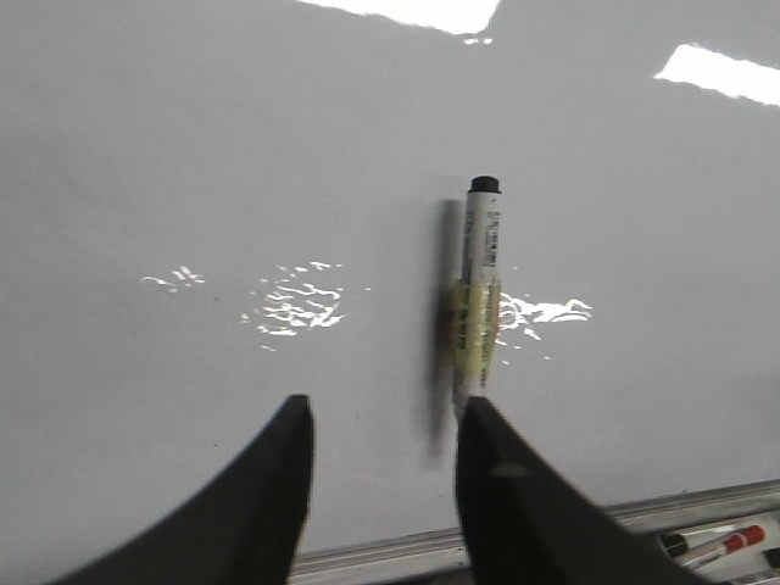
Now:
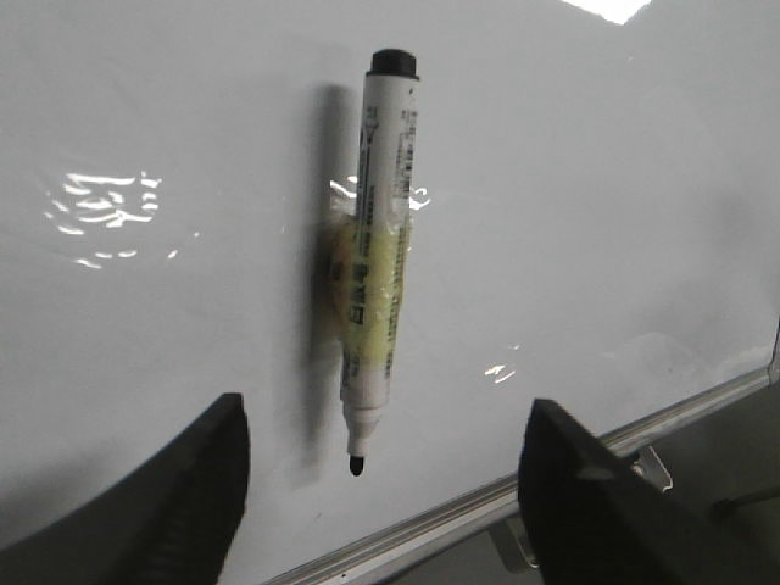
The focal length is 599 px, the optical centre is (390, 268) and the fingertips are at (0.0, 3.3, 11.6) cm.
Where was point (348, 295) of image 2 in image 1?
[456, 330]
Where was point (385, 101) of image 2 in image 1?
[478, 207]
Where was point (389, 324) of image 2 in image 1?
[482, 349]
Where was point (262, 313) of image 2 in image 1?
[402, 344]
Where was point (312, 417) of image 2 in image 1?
[436, 419]
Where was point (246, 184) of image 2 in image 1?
[393, 261]
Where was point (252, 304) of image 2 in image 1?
[395, 337]
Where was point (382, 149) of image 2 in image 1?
[475, 236]
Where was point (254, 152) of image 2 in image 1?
[399, 242]
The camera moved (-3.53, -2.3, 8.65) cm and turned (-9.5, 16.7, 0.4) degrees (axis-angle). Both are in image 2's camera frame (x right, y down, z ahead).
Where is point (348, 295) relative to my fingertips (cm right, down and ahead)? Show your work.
Same point in image 1: (456, 330)
Lens distortion: small
Without the rotation = (456, 330) rotated by (9.5, -16.7, -0.4) degrees = (280, 230)
Parallax in x = 280 - 348 = -68 px
Pixels from centre = 280 - 390 = -110 px
Depth = (focal length * move right - pixels from centre * move ahead) / parallax = (599 * (-3.53) - (-110) * 8.65) / (-68) = (-2114.47 - (-951.5)) / (-68) = -1162.97 / (-68) = 17.1 cm
Right of the camera = (x - centre x) * depth / focal length = (348 - 390) * 17.1 / 599 = -1.2 cm
Down from the camera = (y - centre y) * depth / focal length = (295 - 268) * 17.1 / 599 = 0.8 cm
From the fingertips = (right, down, depth) - fingertips = (-1.2, 0.8, 17.1) - (0.0, 3.3, 11.6) = (-1.2, -2.5, 5.5) cm
Between the fingers? no
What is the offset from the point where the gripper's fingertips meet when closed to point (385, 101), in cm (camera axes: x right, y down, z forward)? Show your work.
Same point in image 1: (478, 207)
Lens distortion: small
Without the rotation = (478, 207) rotated by (9.5, -16.7, -0.4) degrees = (301, 103)
Parallax in x = 301 - 385 = -84 px
Pixels from centre = 301 - 390 = -89 px
Depth = (focal length * move right - pixels from centre * move ahead) / parallax = (599 * (-3.53) - (-89) * 8.65) / (-84) = (-2114.47 - (-769.85)) / (-84) = -1344.62 / (-84) = 16.0 cm
Right of the camera = (x - centre x) * depth / focal length = (385 - 390) * 16.0 / 599 = -0.1 cm
Down from the camera = (y - centre y) * depth / focal length = (101 - 268) * 16.0 / 599 = -4.5 cm
From the fingertips = (right, down, depth) - fingertips = (-0.1, -4.5, 16.0) - (0.0, 3.3, 11.6) = (-0.1, -7.8, 4.4) cm
Between the fingers? no
